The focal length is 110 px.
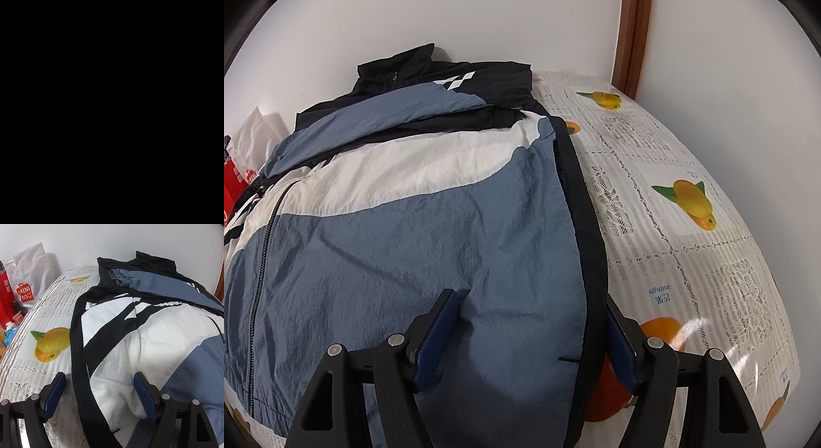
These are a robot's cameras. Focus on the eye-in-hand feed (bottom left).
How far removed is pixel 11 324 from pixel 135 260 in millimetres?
633

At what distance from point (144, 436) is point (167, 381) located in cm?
6.6

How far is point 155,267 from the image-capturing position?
448mm

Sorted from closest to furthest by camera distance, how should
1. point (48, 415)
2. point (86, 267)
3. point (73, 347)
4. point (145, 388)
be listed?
point (48, 415) → point (145, 388) → point (73, 347) → point (86, 267)

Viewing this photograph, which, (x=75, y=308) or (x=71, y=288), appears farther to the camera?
(x=71, y=288)

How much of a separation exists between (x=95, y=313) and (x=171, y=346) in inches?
4.60

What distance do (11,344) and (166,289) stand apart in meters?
0.365

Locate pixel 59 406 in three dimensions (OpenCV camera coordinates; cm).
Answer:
(-5.0, 7.0, 8.9)

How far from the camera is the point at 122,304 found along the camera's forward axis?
0.604ft

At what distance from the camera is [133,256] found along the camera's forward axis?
438 mm

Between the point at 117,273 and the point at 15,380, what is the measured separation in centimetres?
31.1

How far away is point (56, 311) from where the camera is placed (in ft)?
0.645

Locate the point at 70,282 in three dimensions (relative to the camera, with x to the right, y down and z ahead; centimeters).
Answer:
(-12.0, -16.3, 29.9)

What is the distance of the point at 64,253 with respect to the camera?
399 millimetres

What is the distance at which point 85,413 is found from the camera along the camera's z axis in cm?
7.9

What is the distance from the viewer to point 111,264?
35.1 centimetres

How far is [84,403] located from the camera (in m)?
0.084

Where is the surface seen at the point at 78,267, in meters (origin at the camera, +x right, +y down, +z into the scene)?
(-0.141, -0.309, 0.432)

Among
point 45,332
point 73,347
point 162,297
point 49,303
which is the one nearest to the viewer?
point 73,347

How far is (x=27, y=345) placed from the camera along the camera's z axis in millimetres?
138

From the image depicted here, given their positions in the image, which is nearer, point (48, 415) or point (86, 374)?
point (48, 415)

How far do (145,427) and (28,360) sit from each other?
0.527 ft

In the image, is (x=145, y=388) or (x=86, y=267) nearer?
(x=145, y=388)
